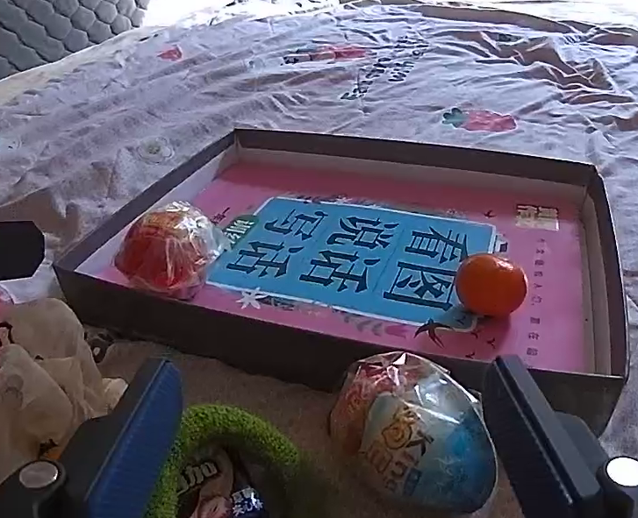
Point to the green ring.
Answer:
[232,506]

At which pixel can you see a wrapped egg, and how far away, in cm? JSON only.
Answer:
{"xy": [417, 431], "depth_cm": 17.5}

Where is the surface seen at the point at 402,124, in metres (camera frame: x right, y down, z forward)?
(0.083, -0.133, 0.520)

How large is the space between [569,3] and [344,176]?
100.5 cm

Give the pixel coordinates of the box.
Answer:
(342, 365)

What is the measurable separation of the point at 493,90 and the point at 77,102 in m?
0.508

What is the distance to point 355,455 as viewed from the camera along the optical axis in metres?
0.186

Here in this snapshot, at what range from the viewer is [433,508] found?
175 millimetres

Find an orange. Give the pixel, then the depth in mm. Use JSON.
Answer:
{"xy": [491, 284], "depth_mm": 263}

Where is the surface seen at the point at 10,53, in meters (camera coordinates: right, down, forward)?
(-0.530, -0.340, 0.763)

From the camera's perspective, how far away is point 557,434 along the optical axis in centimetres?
8.6

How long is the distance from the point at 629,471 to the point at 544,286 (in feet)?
0.773

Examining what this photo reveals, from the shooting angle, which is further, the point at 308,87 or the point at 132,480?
the point at 308,87

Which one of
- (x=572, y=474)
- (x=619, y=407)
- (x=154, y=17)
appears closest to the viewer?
(x=572, y=474)

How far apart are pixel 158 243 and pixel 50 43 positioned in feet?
2.625

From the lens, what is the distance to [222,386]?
0.252 metres

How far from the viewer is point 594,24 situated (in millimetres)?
810

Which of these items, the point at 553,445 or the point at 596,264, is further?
the point at 596,264

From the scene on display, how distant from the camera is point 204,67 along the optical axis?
66.2 cm

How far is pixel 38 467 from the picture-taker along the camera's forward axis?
77 millimetres

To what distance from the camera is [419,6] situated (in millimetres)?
920
